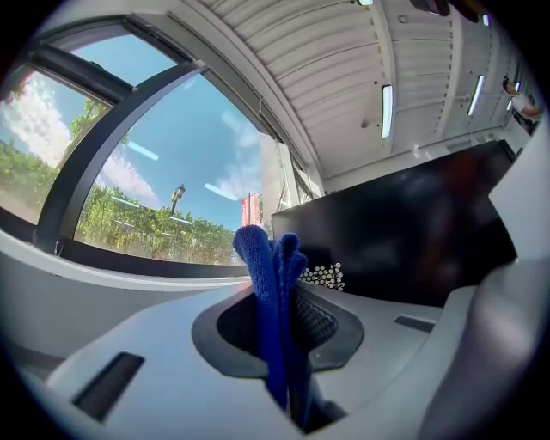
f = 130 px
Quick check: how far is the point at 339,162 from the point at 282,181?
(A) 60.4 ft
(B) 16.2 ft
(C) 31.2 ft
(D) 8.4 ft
(D)
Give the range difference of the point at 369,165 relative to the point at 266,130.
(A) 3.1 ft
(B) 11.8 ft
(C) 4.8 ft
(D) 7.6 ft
(C)
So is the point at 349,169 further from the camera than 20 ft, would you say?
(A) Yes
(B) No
(B)
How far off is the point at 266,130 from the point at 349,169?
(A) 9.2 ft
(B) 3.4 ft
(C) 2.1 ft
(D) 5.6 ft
(A)
